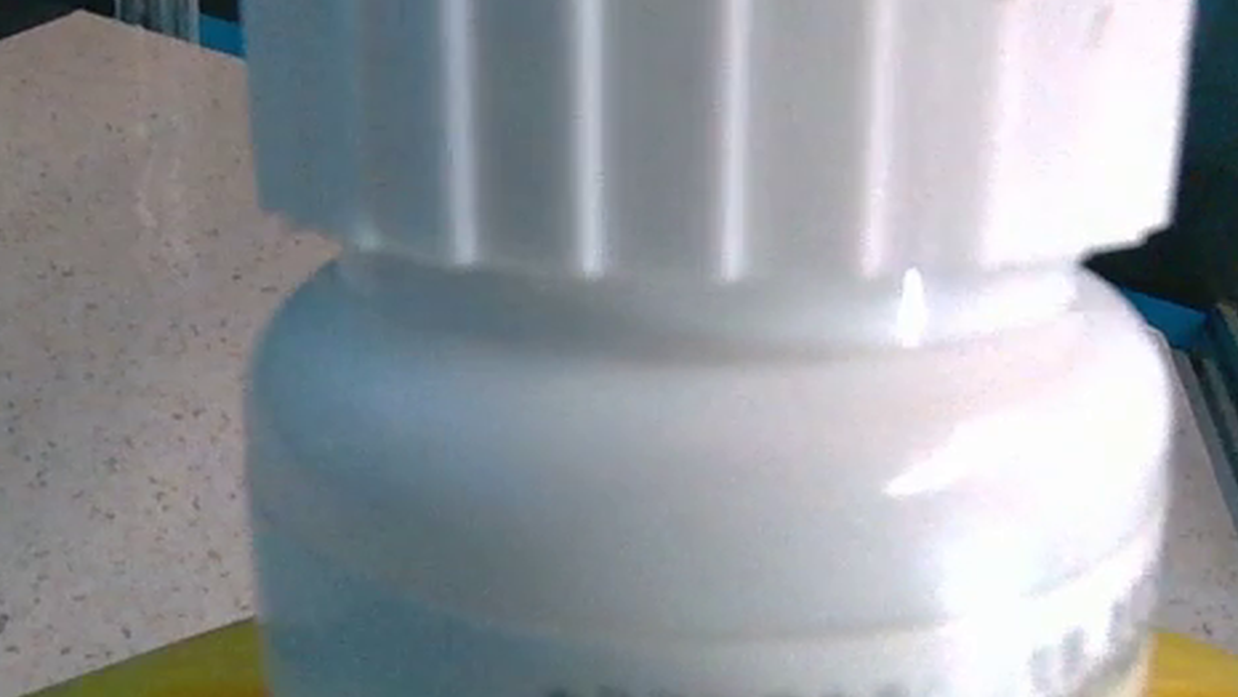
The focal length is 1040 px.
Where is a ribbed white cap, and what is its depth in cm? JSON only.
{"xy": [634, 11], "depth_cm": 4.5}
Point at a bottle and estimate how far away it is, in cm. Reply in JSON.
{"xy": [717, 91], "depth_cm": 4.5}
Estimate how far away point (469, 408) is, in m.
0.048
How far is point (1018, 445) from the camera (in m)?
0.049
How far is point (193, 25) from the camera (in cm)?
71.3
